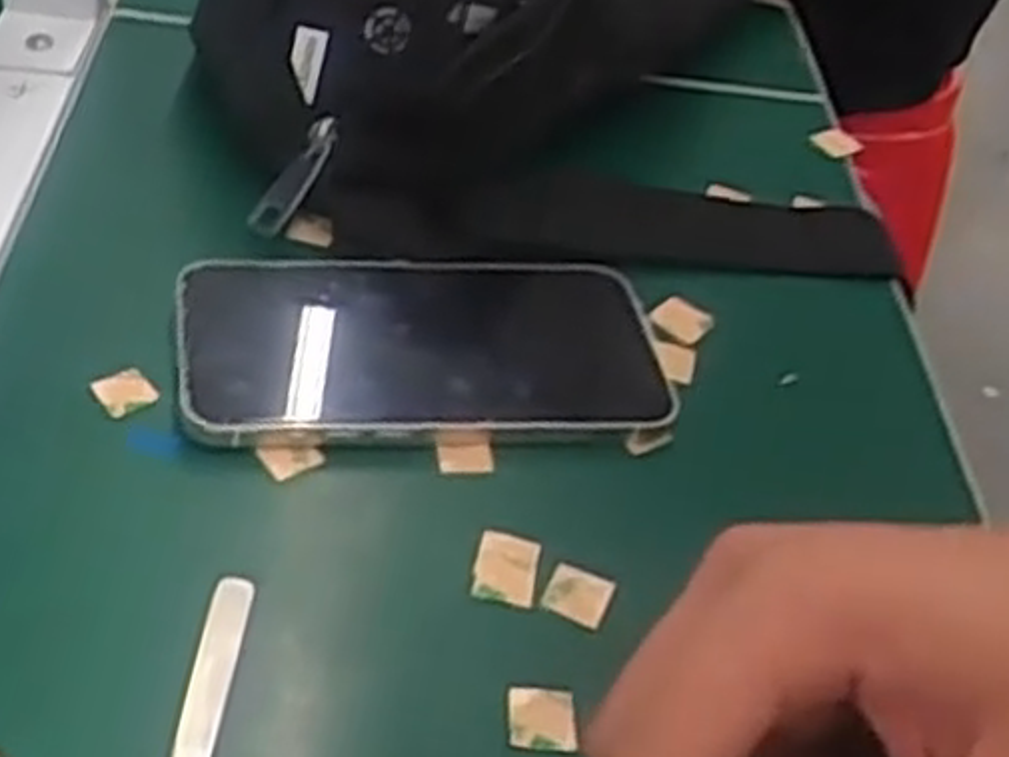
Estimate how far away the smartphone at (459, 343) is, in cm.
41.6
